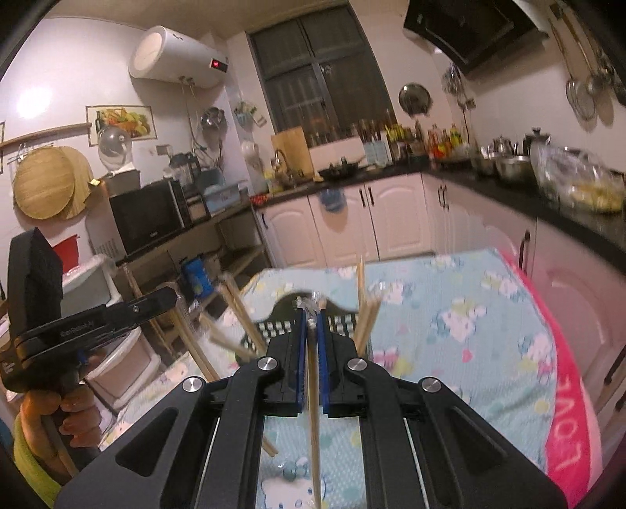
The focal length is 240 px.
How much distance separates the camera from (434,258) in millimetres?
615

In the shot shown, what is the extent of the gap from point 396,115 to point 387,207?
0.957 metres

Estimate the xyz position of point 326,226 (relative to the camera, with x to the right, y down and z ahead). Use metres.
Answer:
(0.107, -0.230, 1.741)

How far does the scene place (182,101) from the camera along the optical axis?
147.8 centimetres

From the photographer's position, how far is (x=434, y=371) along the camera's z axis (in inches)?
11.75

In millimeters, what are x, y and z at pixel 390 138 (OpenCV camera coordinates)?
(678, -1026, 1810)

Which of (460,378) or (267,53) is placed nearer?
(460,378)

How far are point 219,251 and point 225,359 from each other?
1043 mm

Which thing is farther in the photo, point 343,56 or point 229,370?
point 343,56

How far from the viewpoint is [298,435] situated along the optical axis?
0.870 ft

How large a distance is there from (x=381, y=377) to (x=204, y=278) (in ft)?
4.119

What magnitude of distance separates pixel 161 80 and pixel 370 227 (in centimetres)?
200.8

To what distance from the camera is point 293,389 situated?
0.231ft

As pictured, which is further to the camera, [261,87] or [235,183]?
[261,87]

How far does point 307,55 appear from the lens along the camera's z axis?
1.784 m

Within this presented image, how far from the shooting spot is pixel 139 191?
845mm

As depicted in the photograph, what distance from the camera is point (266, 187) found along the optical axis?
225.8cm
